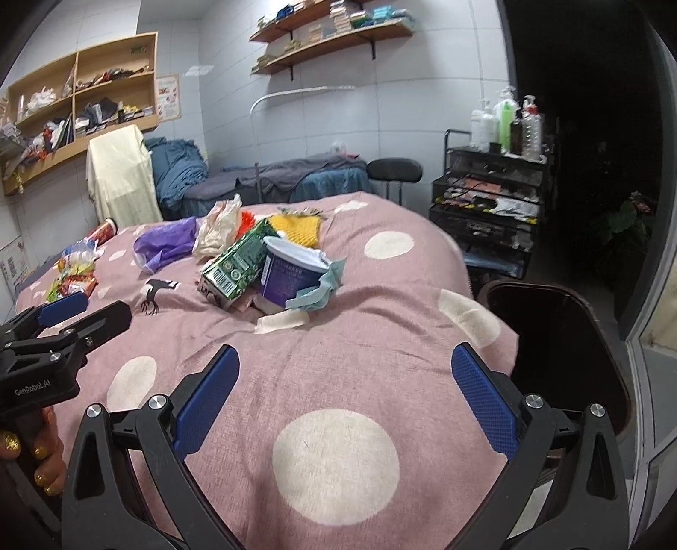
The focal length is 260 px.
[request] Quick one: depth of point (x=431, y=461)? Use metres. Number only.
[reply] 0.113
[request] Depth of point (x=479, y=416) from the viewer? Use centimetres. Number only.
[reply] 7.7
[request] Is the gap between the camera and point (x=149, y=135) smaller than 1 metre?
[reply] No.
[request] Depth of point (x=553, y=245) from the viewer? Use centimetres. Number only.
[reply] 193.6
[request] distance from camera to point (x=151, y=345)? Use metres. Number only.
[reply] 0.212
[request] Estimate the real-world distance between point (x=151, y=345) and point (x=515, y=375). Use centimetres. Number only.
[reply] 59.8
